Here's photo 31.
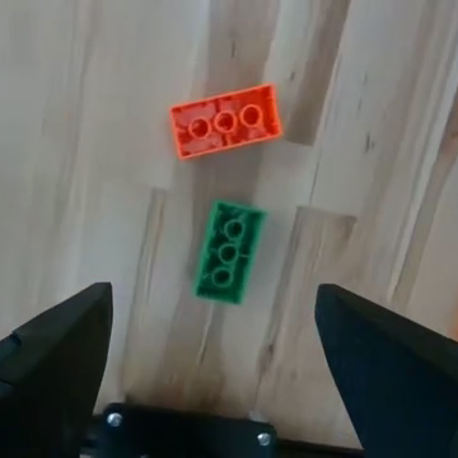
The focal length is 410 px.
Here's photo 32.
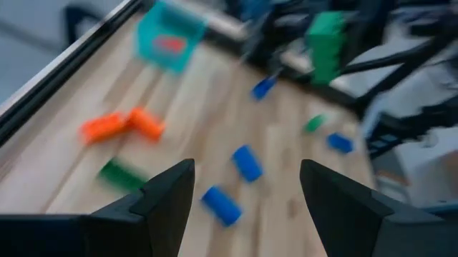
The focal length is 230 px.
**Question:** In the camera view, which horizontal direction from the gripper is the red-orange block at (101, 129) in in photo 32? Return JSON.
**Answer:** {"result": "left"}

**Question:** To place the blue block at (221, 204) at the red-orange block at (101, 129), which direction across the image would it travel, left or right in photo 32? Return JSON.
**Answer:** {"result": "left"}

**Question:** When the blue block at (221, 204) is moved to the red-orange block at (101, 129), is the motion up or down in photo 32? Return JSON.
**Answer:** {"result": "up"}

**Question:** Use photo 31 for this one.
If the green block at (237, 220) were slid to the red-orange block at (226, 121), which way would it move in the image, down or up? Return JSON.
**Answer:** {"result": "up"}

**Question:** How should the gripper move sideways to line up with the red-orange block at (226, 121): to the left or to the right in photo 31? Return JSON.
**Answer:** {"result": "right"}

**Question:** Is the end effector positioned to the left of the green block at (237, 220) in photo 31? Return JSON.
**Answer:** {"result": true}

